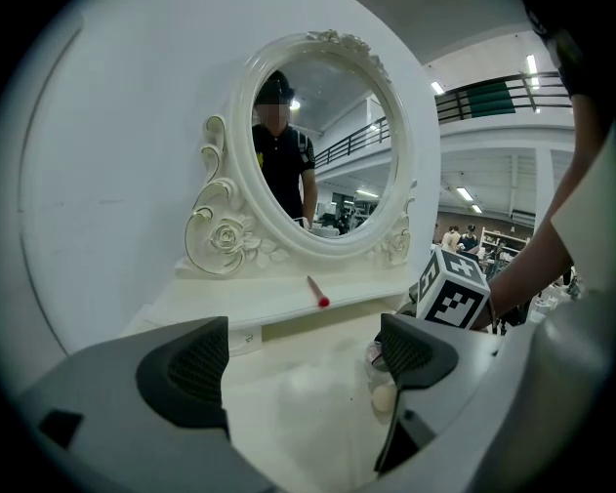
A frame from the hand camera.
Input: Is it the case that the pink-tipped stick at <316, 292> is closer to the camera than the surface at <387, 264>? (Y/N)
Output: Y
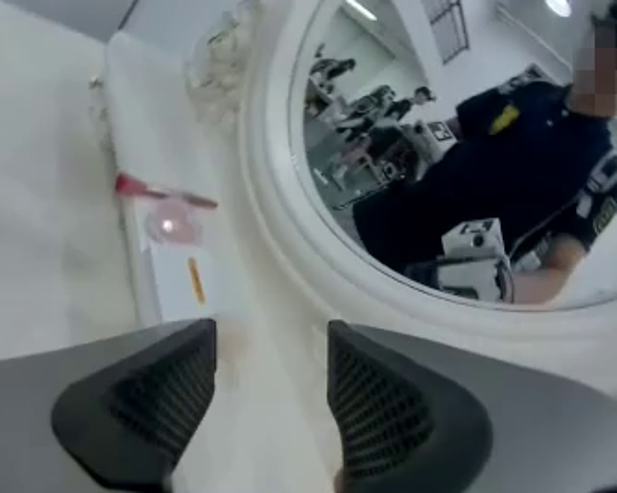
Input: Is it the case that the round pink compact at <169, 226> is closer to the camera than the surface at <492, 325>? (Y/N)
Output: N
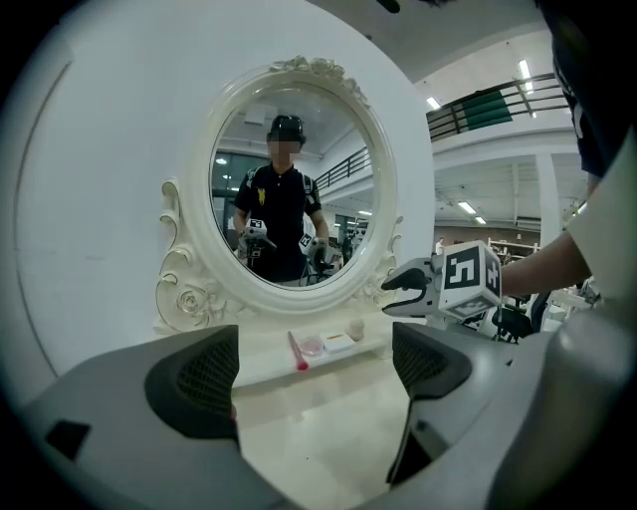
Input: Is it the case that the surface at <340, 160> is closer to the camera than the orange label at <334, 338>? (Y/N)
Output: N
